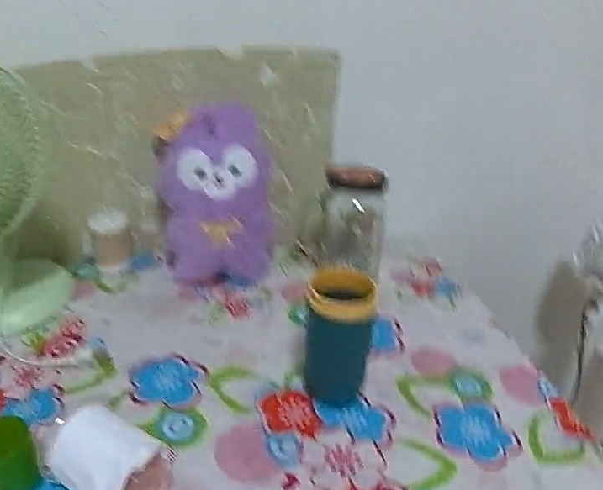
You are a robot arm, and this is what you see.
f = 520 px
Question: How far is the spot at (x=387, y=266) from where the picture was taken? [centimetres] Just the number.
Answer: 70.6

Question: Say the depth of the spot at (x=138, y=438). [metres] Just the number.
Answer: 0.316

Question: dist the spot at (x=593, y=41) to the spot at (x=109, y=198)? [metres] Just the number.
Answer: 0.793

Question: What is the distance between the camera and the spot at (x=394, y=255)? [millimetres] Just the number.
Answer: 746

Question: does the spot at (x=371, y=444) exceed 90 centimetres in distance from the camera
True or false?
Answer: False.

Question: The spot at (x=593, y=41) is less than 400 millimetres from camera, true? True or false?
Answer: False.

